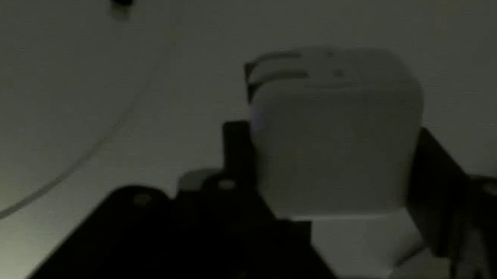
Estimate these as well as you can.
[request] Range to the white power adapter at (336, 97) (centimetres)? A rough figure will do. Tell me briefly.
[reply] The range from the camera to the white power adapter at (336, 97) is 13 cm.
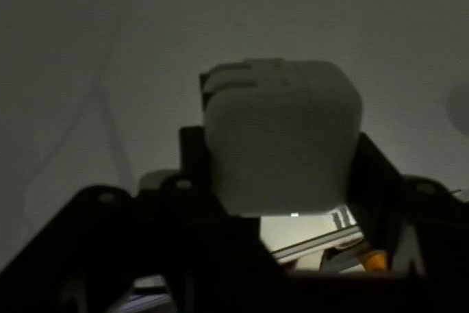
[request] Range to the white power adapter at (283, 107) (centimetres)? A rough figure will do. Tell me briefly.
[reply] The range from the camera to the white power adapter at (283, 107) is 14 cm.
